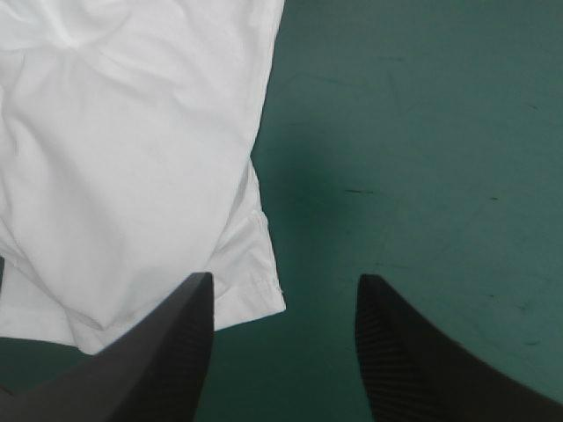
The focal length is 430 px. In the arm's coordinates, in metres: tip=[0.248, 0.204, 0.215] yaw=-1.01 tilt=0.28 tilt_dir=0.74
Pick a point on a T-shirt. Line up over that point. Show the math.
T-shirt: pixel (132, 176)
Going straight down, the gripper lands at: (294, 225)
Offset right in the image ≈ -0.090 m
Offset up in the image ≈ 0.028 m
Image right, in the arm's axes = (cos(yaw), sin(yaw)) = (cos(-1.01), sin(-1.01)) = (0.532, -0.847)
Image up, in the arm's axes = (-sin(yaw), cos(yaw)) = (0.847, 0.532)
Move = offset right * image right + offset up * image up = -0.090 * (0.532, -0.847) + 0.028 * (0.847, 0.532) = (-0.024, 0.091) m
Target = tip + move = (0.248, 0.204) + (-0.024, 0.091) = (0.224, 0.295) m
Length of the move = sqrt((-0.024)^2 + 0.091^2) = 0.094 m
Lined up before moving (within 0.02 m)? 0.094 >= 0.02, so no
